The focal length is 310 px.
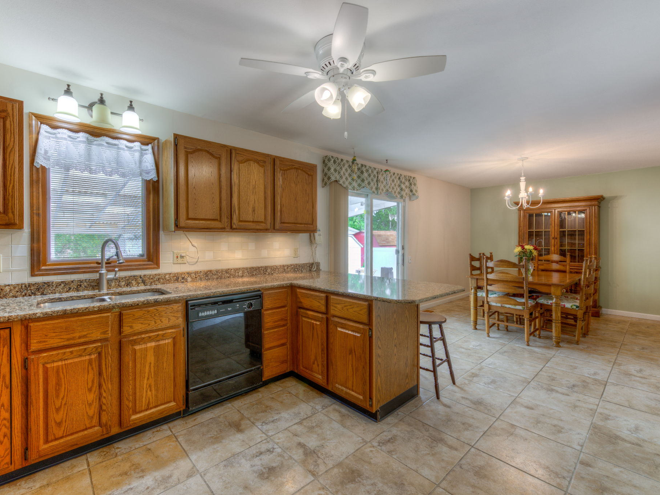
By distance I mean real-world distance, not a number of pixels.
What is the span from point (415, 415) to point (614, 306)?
16.5ft

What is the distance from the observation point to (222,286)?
2.40m

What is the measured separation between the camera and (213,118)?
9.15 ft

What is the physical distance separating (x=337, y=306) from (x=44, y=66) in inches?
99.1

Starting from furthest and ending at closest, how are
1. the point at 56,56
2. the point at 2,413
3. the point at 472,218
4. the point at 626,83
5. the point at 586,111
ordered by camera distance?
1. the point at 472,218
2. the point at 586,111
3. the point at 626,83
4. the point at 56,56
5. the point at 2,413

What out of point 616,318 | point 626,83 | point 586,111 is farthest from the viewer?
point 616,318

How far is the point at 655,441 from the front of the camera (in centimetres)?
198

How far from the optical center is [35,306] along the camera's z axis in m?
1.69

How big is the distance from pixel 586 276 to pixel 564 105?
7.75 feet

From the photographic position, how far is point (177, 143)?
7.66 feet

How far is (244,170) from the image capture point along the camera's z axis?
2712 millimetres

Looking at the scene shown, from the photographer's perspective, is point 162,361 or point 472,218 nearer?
point 162,361

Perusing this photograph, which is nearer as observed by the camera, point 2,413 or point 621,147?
point 2,413

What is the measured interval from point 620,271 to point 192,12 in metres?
6.61

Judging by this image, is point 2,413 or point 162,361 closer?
point 2,413

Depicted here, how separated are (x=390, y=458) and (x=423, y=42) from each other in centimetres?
237

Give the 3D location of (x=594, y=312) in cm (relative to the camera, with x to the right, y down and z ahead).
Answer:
(419, 104, 511)

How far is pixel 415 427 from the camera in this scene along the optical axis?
2067mm

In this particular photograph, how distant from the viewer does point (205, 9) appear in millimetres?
1504

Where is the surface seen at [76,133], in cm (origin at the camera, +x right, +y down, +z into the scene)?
(-178, -80, 209)

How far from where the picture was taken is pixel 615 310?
522cm

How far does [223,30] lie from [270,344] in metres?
2.18

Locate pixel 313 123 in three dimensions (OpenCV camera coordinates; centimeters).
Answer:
(-16, -118, 295)
